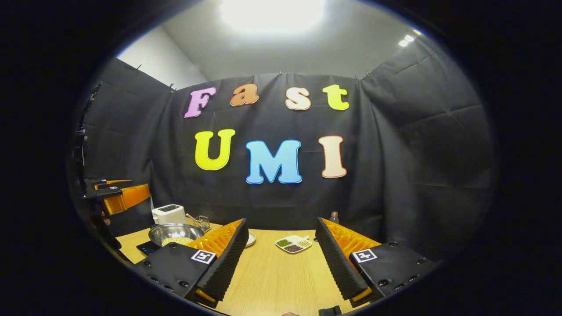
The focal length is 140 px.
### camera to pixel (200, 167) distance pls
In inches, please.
It's roughly 35.7 in from the lens.

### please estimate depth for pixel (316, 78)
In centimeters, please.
102.1 cm from the camera.

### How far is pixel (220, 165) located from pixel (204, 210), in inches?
16.2 in

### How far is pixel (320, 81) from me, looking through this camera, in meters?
Roughly 1.011 m from the viewpoint.

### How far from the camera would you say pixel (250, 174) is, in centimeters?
Approximately 90.1 cm.

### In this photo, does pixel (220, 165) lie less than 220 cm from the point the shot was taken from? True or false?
True

